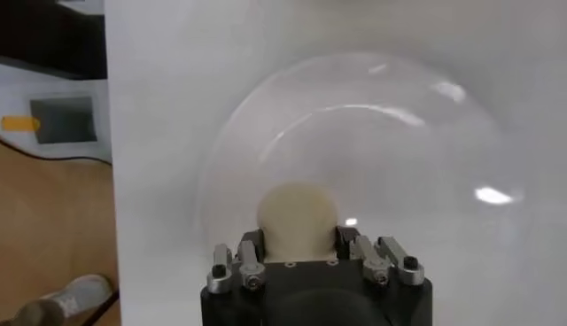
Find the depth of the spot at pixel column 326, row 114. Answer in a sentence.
The depth is 291 millimetres.

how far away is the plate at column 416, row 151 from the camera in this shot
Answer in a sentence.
It's about 296 millimetres away.

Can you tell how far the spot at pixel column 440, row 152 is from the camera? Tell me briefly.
296 millimetres from the camera.

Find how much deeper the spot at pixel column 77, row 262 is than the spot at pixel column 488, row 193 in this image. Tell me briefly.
Looks like 688 millimetres.

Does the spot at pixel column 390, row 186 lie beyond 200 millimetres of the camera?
Yep

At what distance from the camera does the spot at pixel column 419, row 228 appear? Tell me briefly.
Close to 299 millimetres.

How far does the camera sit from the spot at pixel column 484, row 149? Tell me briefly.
295 millimetres from the camera.

